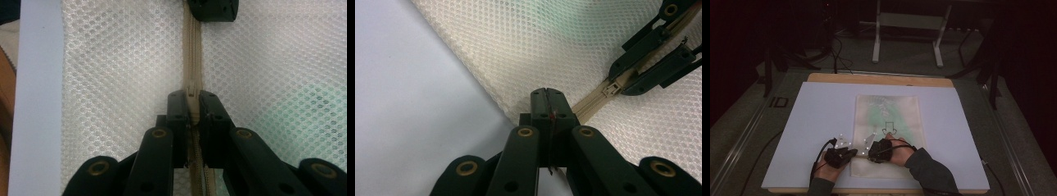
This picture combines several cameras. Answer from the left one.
| range the beige zipper at pixel (x=192, y=49) to point (x=131, y=163) | 0.07 metres |
| range point (x=235, y=103) to point (x=323, y=20) | 0.09 metres |
| range point (x=187, y=46) to point (x=145, y=144) | 0.07 metres |
| range point (x=29, y=170) to point (x=33, y=116) | 0.03 metres |
| camera range to the beige zipper at pixel (x=192, y=49) | 0.11 metres |
| viewer distance to point (x=323, y=20) | 0.13 metres |
| point (x=29, y=170) z-depth | 0.11 metres |
